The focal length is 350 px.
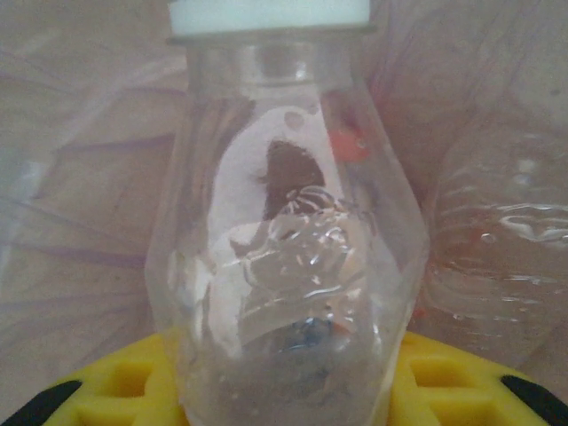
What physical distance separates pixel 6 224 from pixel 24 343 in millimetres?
63

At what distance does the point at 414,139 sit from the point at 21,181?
0.640 ft

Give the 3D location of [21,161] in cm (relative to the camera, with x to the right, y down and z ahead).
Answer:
(-12.9, -2.5, 17.0)

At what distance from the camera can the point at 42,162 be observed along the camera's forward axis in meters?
0.175

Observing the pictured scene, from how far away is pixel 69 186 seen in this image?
0.181 metres

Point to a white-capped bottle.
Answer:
(284, 222)

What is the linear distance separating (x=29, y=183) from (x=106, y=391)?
15.7 centimetres

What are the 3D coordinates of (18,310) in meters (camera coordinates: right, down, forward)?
(-0.141, 0.052, 0.183)

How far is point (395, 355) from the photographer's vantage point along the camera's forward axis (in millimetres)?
72

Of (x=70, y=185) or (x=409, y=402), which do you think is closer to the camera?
(x=409, y=402)

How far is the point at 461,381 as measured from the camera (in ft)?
0.207

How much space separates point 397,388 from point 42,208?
19.4 cm

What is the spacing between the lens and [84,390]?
6.1cm

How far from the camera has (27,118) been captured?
16.6 cm

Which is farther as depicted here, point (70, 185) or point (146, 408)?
point (70, 185)

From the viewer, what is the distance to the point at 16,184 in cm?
17.2

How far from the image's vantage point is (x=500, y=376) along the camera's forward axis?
0.063m
